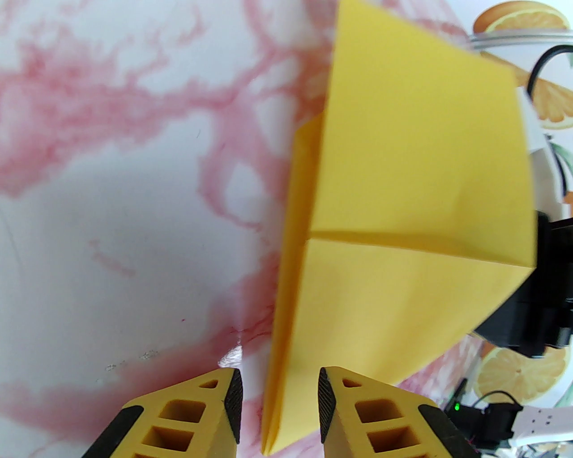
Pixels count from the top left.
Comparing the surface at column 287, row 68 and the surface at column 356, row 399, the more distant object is the surface at column 287, row 68.
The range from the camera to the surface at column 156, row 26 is 7.1 centimetres.
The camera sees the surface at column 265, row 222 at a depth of 10.3 centimetres.
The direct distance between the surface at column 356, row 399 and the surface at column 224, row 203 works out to 6.9 centimetres.
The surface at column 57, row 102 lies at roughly 5.6 centimetres from the camera.
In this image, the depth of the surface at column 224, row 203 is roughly 9.2 centimetres.
